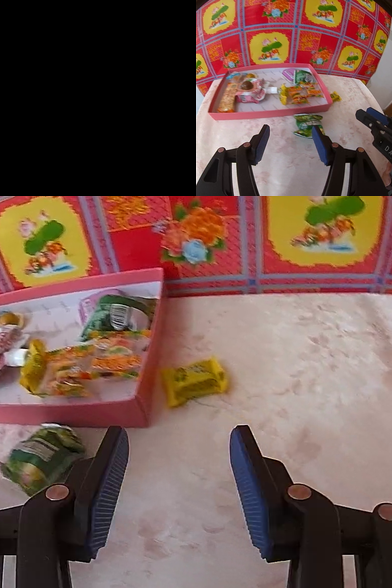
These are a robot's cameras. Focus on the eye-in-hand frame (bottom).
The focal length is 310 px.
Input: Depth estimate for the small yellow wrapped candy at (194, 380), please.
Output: It's about 8.4 in away.
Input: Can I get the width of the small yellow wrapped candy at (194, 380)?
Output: Around 1.0 in, I'd say.
